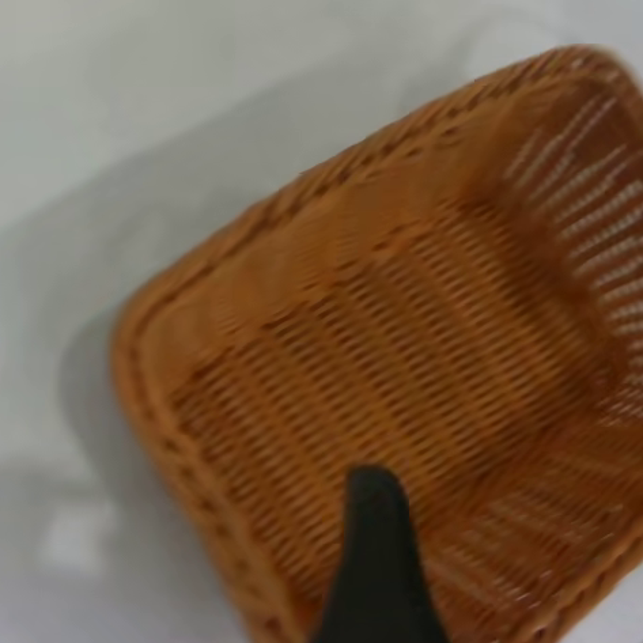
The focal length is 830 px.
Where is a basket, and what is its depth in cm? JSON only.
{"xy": [412, 369], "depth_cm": 41.7}
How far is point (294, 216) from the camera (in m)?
0.333
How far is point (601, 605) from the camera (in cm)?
42.6
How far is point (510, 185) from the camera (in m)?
0.446
